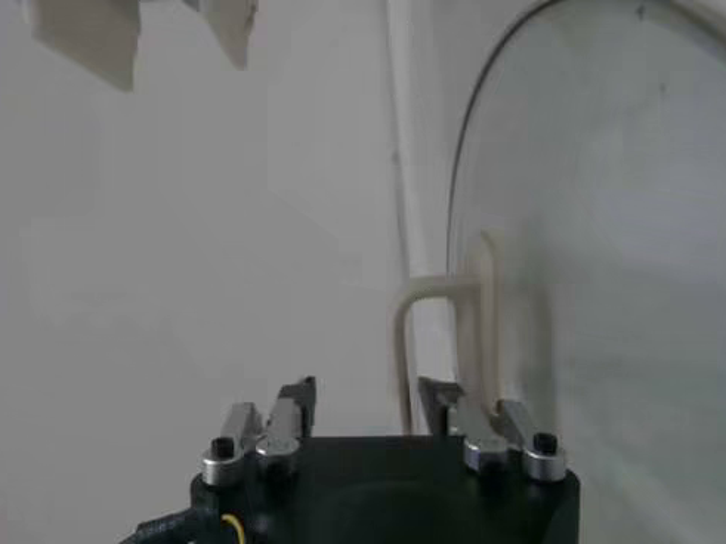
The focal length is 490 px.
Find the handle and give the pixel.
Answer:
(404,348)

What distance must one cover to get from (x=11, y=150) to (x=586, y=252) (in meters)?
0.582

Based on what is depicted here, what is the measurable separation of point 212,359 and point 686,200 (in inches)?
20.20

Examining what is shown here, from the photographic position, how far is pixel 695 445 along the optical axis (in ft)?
0.454

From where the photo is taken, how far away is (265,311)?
1.824 ft

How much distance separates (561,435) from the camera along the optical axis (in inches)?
8.59

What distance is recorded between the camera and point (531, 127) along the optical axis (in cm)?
21.2

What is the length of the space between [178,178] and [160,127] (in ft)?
0.187

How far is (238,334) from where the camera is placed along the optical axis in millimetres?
556

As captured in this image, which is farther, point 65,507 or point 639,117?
point 65,507

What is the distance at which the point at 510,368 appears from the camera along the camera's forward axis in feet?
0.886

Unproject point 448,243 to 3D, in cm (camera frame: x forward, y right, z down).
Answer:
(34.0, 5.9, -2.0)

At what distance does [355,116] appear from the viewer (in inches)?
21.30

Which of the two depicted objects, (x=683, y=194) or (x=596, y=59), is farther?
(x=596, y=59)

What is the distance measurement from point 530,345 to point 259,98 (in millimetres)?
417

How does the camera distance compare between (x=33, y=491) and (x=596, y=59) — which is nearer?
(x=596, y=59)

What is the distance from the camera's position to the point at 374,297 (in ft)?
1.855

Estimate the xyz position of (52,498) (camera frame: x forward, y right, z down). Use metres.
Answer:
(0.557, -0.372, 0.271)
